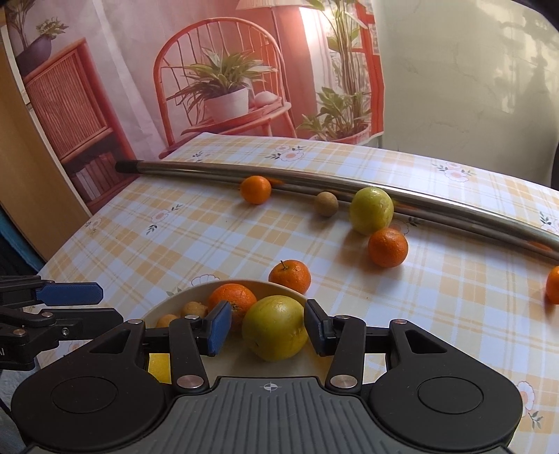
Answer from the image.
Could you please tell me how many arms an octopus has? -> Eight arms
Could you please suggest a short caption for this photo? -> Robot gripper reaching into a fruit bowl
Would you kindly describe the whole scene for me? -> A black gripper is over a pale bowl of round fruit on a table with a light checked, floral cloth. More orange, green and tan fruits are scattered across the table, and a dark bar or pair of bars runs across it. Behind the table are potted plants, a reddish chair and other reddish furniture against a light wall.
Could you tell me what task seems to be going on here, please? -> The gripper seems to be picking up or putting down a yellow-green fruit in a bowl.
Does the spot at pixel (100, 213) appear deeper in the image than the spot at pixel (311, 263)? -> yep
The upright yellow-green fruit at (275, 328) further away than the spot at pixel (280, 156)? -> nope
